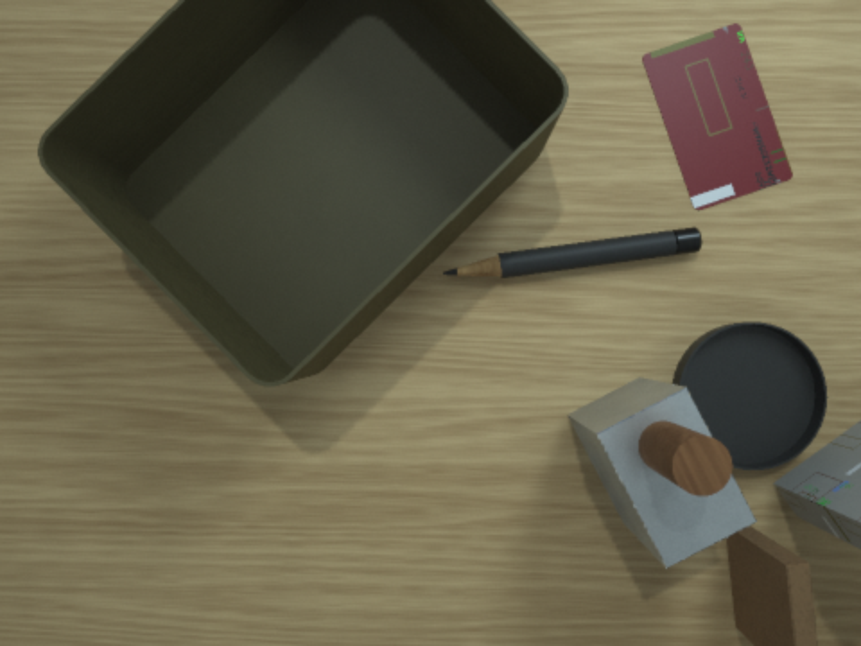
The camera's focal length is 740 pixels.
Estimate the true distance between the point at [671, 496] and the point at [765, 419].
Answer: 4.0 inches
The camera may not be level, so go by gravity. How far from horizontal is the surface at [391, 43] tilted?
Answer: 0°
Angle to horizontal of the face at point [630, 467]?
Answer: 1°
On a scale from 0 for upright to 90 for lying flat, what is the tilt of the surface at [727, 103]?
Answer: 90°
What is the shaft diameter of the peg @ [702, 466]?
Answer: 0.8 inches
